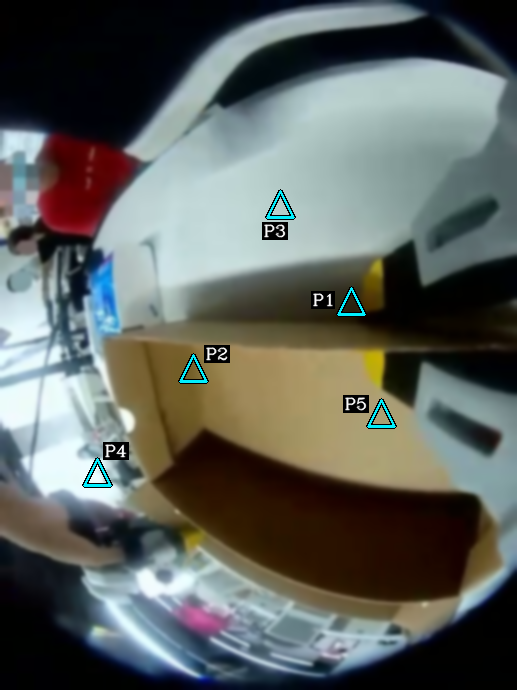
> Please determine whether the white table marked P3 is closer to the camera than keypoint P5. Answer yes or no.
No.
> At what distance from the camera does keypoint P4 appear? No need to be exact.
Around 2558 mm.
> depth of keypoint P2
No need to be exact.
Around 221 mm.
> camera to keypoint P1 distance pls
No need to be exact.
Around 130 mm.
